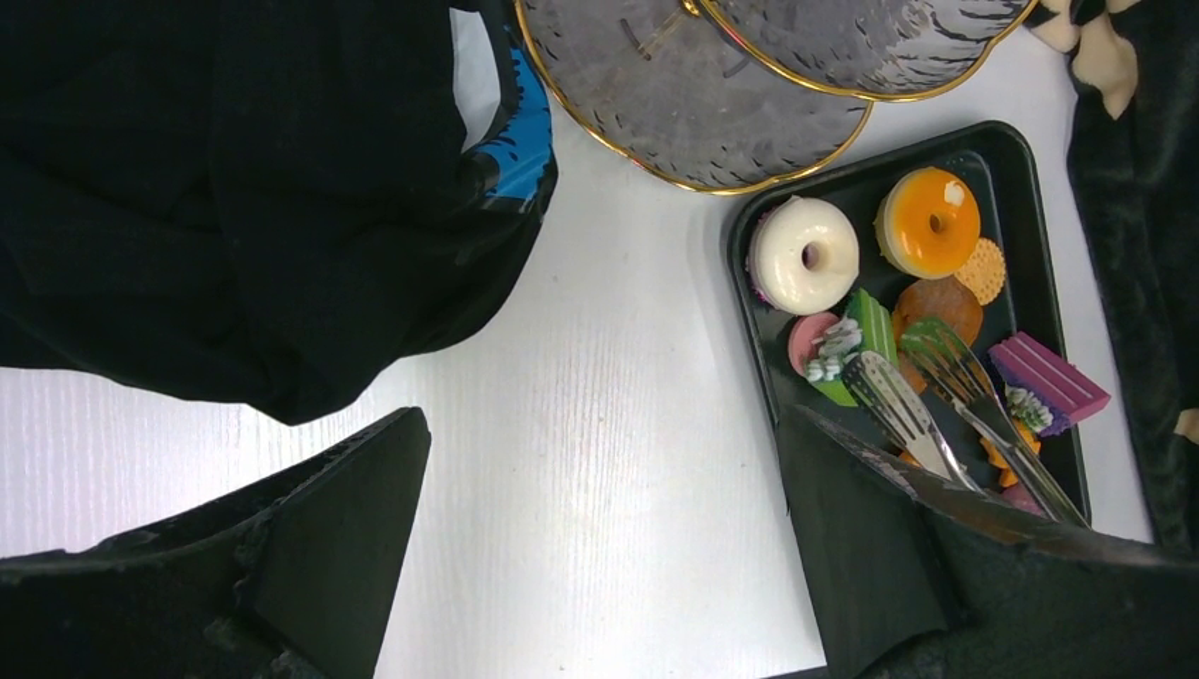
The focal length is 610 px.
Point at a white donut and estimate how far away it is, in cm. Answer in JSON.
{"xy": [805, 239], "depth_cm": 35.7}
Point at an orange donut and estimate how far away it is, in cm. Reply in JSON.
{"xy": [931, 219], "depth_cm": 39.2}
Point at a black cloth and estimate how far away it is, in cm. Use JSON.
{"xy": [252, 251], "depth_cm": 23.3}
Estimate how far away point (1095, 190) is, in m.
0.447
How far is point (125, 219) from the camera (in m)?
0.240
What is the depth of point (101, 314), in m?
0.251
